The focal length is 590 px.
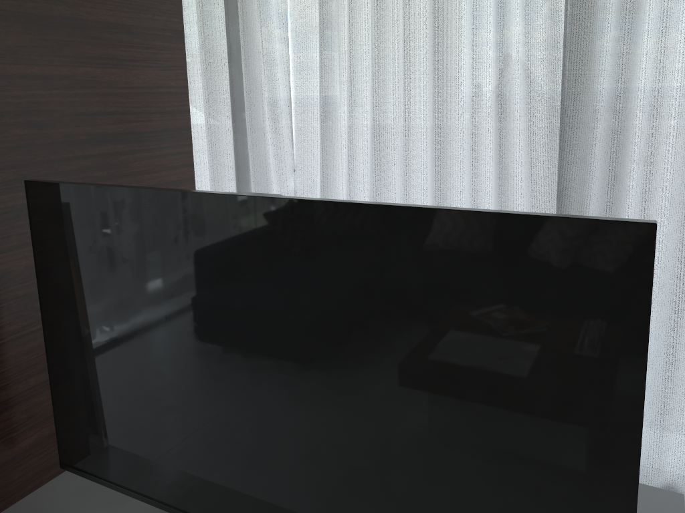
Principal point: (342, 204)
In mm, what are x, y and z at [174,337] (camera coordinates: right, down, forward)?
(-331, 264, 1162)

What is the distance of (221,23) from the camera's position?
2.67 metres

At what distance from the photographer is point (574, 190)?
2027mm

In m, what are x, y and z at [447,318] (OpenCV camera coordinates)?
(0.16, 0.17, 0.88)

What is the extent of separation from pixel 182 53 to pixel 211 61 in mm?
864

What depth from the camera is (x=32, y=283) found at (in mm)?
1434

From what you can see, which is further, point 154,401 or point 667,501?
point 667,501

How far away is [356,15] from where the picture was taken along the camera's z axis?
2.33 meters

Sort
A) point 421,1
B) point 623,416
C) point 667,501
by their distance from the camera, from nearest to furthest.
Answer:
point 623,416, point 667,501, point 421,1

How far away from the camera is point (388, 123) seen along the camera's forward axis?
2.34 metres

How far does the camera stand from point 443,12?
213 centimetres

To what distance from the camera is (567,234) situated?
0.78 metres

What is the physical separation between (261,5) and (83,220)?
5.09 feet

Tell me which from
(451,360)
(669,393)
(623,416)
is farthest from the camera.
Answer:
(669,393)

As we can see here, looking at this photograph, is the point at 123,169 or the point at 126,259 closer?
the point at 126,259

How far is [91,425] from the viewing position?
1.34 metres

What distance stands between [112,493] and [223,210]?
2.91 feet

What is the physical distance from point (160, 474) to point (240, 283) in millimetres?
518

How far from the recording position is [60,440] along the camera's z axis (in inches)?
55.4

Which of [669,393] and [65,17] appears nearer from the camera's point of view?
[65,17]

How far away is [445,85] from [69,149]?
1.30m

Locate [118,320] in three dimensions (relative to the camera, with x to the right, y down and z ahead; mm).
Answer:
(-468, 243, 1233)

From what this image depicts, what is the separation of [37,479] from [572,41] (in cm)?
201
